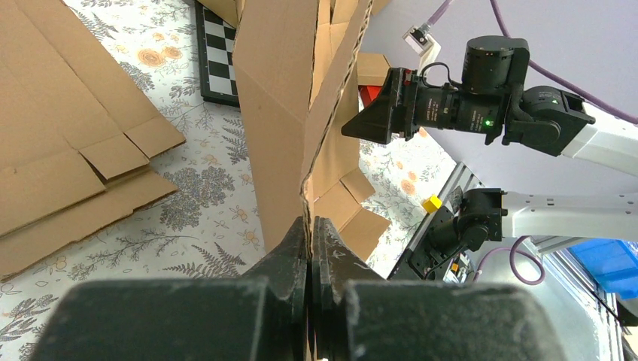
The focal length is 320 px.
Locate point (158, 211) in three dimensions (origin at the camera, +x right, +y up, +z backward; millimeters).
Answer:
(-201, -34, -399)

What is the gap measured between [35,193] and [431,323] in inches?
16.71

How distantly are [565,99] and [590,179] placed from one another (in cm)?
45.9

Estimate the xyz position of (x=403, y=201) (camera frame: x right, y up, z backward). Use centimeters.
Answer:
(16.7, -3.6, -65.0)

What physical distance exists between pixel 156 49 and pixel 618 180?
0.952 metres

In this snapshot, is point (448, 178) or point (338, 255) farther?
point (448, 178)

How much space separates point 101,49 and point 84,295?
0.565 metres

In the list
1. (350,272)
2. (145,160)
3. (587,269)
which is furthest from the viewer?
(587,269)

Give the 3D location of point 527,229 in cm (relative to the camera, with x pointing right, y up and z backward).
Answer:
(32.1, -7.1, -49.6)

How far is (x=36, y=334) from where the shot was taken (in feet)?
0.952

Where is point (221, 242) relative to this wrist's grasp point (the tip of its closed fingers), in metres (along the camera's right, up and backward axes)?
(-0.127, -0.057, -0.271)

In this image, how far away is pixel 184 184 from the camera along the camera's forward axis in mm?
435

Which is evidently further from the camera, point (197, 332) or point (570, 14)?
point (570, 14)

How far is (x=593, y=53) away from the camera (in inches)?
24.19

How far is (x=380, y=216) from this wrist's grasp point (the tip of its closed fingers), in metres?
0.426

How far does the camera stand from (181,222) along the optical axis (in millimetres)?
407

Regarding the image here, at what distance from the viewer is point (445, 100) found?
0.430 metres

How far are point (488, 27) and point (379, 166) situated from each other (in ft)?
1.255

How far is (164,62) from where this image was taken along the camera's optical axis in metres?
0.523

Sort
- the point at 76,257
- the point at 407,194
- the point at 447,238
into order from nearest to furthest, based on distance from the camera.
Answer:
the point at 76,257 < the point at 447,238 < the point at 407,194

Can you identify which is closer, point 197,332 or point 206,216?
point 197,332

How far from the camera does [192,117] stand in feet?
1.626

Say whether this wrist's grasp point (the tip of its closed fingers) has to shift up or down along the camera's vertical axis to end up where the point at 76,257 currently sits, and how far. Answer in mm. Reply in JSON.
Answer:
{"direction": "down", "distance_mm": 58}

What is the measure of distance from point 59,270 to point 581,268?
1.147m

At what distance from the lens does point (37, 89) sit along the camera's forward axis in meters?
0.393

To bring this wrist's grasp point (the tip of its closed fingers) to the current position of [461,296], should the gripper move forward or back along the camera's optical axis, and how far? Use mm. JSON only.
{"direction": "back", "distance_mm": 117}

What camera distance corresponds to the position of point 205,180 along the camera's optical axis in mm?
452
